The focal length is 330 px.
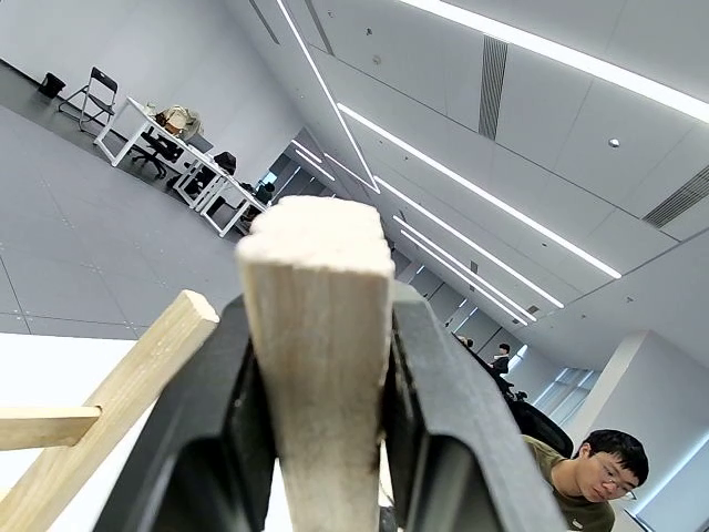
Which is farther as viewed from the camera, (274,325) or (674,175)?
(674,175)

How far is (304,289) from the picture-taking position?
55 millimetres

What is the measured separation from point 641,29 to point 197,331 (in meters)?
2.146

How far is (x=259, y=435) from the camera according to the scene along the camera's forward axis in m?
0.064

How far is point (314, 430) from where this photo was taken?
67 millimetres

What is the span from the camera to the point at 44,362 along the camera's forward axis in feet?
1.243

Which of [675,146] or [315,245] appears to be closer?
[315,245]

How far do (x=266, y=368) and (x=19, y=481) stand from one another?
26.6 cm

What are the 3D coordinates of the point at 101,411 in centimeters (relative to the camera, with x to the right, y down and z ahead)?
(-14.1, 7.6, 19.1)

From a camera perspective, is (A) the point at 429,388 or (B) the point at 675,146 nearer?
(A) the point at 429,388

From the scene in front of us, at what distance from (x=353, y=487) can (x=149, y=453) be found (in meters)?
0.045

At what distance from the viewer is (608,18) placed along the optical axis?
1489mm

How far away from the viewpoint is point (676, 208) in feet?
6.576

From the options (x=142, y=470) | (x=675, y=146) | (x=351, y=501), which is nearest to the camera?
(x=142, y=470)

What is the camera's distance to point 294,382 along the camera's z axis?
0.204 feet

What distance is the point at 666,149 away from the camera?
1.759 meters

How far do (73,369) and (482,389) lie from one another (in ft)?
1.632

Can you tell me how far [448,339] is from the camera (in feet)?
0.207

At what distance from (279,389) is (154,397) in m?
0.162

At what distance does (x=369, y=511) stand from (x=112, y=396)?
7.03 inches

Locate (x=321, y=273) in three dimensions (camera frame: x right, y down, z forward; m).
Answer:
(-0.005, -0.001, 0.054)

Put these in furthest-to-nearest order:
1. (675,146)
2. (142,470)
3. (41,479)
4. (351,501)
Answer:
(675,146), (41,479), (351,501), (142,470)

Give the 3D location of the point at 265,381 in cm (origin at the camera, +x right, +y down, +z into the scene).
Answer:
(-1.6, 2.0, 6.3)
